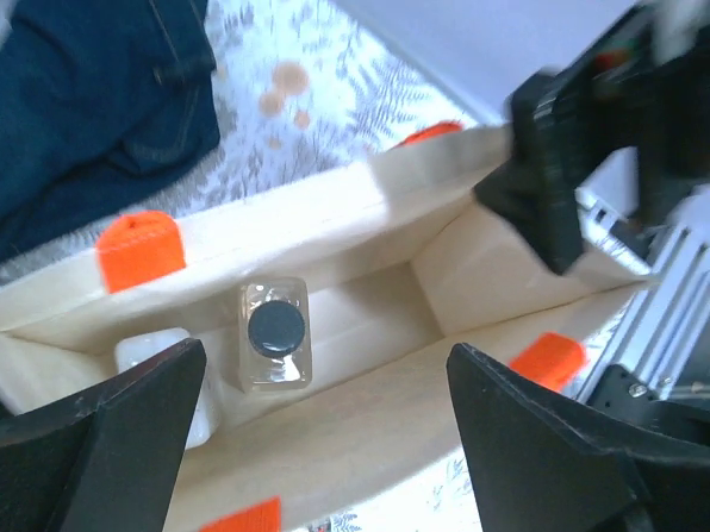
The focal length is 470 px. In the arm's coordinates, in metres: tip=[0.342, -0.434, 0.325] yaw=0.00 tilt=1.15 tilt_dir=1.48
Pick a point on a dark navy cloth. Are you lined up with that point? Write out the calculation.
Dark navy cloth: pixel (79, 119)
Spot straight below the gripper: (275, 382)
Error right in the picture ≈ -0.172 m
Error up in the picture ≈ 0.231 m
Picture right, in the arm's axes = (cos(yaw), sin(yaw)) = (cos(0.00), sin(0.00)) = (1.000, 0.000)
Picture up, in the arm's axes = (-sin(yaw), cos(yaw)) = (0.000, 1.000)
Move = error right × picture right + error up × picture up = -0.172 × (1.000, 0.000) + 0.231 × (0.000, 1.000) = (-0.172, 0.231) m
Goal = tip + move = (0.342, -0.434) + (-0.172, 0.231) = (0.170, -0.203) m
Length of the move = √((-0.172)² + 0.231²) = 0.288 m
Lined up (within 0.02 m)? 0.288 ≥ 0.02, so no
